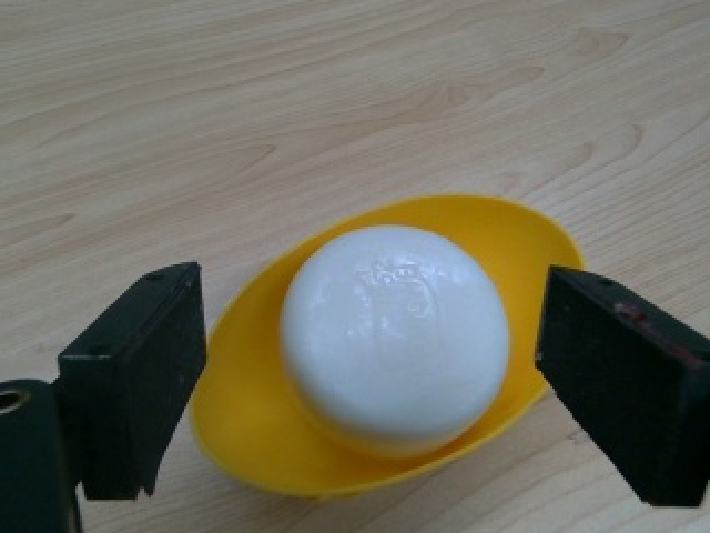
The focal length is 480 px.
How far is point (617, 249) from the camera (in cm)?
21.9
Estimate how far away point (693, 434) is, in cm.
6.5
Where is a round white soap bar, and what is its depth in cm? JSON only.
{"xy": [393, 336], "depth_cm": 12.6}
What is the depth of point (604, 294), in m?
0.082
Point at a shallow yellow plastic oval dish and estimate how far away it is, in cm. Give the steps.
Pixel: (249, 400)
Opposite edges: (348, 216), (426, 469)
Size in pixels = √((426 - 348)² + (469 - 216)²) = 265 px
Actual size ≈ 7.8 cm
Depth = focal length × actual size / size in pixels = 480 × 7.8 / 265 = 14.1 cm
